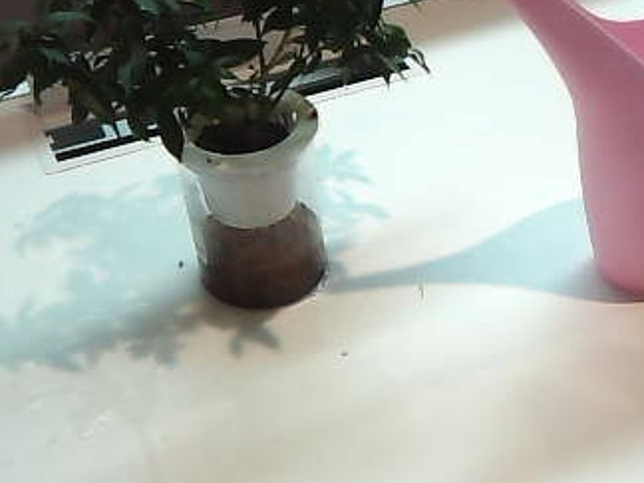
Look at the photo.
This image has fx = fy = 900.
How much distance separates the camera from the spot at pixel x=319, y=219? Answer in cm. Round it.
73 cm
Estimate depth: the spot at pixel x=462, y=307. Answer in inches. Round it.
27 in
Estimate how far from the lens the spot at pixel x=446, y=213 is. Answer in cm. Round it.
78 cm
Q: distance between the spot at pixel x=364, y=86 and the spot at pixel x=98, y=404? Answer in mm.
468 mm
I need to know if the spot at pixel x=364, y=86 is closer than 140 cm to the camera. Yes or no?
yes
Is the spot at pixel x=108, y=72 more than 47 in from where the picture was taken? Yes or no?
no
